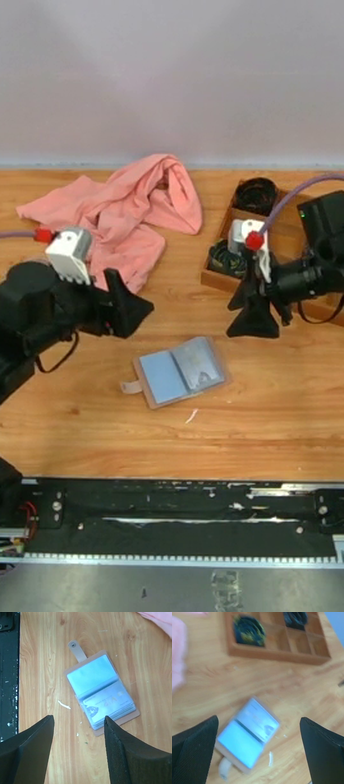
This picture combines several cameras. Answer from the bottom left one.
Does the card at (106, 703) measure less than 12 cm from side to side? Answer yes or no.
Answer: yes
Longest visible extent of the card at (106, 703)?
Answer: 9.4 cm
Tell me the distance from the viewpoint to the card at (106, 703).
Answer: 34.3 cm
